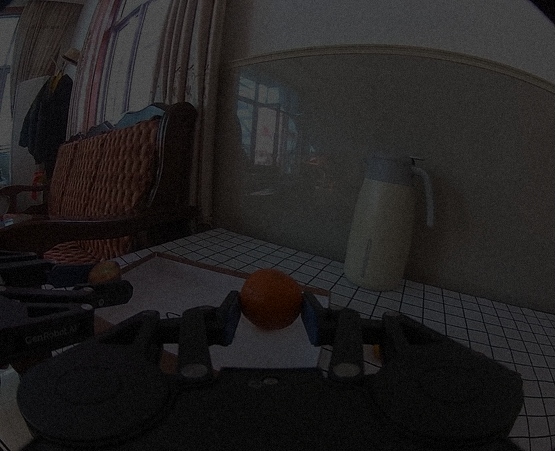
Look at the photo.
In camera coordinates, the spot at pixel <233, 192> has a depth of 82.9 centimetres.
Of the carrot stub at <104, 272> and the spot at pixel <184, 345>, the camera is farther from the carrot stub at <104, 272>.
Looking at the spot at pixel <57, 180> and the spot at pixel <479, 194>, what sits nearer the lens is the spot at pixel <479, 194>.
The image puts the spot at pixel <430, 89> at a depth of 45.5 centimetres.
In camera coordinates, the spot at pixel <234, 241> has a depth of 71.9 centimetres.
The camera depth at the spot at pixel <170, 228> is 77.3 centimetres.
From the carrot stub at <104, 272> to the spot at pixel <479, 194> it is 68.1 centimetres.
